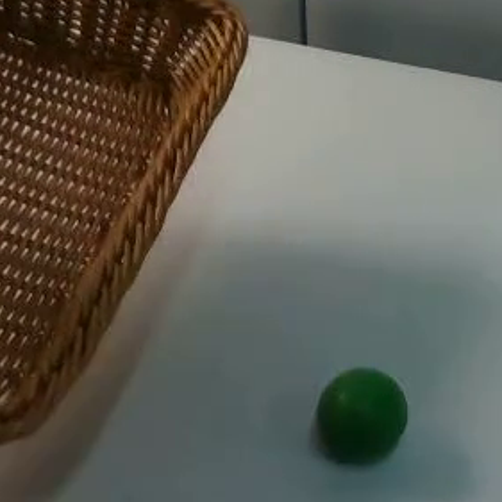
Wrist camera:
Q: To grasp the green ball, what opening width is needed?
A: 4.3 cm
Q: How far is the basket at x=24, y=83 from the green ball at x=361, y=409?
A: 27.7 cm
